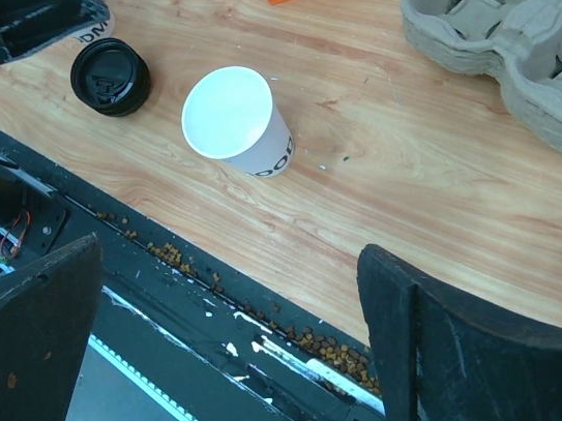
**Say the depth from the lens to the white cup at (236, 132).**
38.9 cm

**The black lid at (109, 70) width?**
10.4 cm

